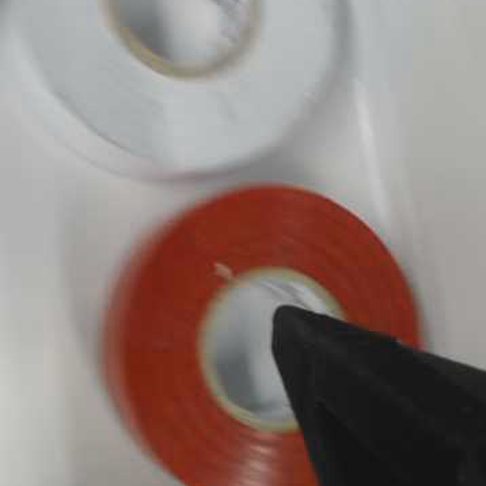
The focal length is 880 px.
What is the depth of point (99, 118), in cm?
18.8
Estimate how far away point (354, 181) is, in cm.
22.5
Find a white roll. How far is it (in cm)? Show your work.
Position in the image: (204, 105)
Edges: (19, 69), (330, 69)
Size in the image = 330 − 19 = 311 px
True size ≈ 7.1 cm
Depth = focal length × true size / size in the image = 880 × 7.1 / 311 = 20.1 cm
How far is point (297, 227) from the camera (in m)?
0.199
